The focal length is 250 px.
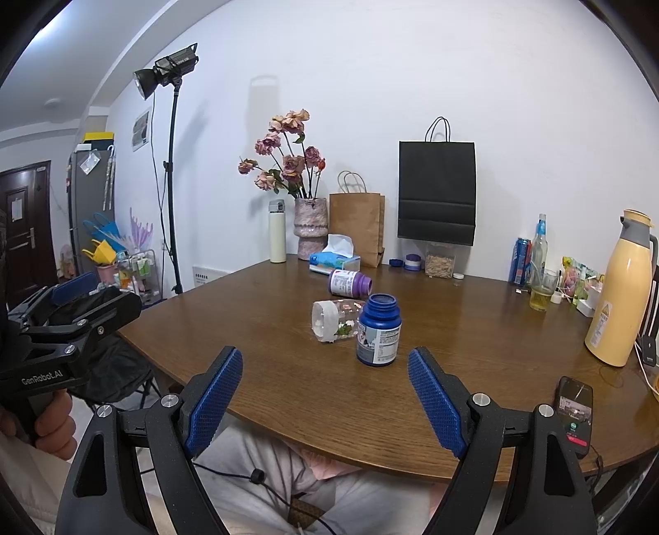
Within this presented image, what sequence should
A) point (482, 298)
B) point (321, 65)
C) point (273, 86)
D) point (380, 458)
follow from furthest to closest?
point (273, 86), point (321, 65), point (482, 298), point (380, 458)

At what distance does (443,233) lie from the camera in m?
0.71

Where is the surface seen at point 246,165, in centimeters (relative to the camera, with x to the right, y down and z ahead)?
(-31.4, -45.6, 89.9)

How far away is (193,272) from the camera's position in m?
1.49

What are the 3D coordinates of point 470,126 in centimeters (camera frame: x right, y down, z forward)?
(51.5, -54.4, 66.3)

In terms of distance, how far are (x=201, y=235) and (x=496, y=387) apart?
1528 millimetres

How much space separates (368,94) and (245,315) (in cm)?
90.1

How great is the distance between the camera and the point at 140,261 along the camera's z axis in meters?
1.50

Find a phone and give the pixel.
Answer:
(574, 413)

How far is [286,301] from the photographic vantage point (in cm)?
60.0

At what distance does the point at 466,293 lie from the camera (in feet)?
2.15

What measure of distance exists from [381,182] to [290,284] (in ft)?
1.68

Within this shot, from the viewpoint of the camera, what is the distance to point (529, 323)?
45.2 cm

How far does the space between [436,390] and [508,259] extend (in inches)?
36.05

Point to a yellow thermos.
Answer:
(618, 291)

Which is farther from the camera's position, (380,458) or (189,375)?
(189,375)

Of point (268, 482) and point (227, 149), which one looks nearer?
point (268, 482)

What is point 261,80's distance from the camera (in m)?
0.93

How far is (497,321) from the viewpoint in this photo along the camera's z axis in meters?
0.48
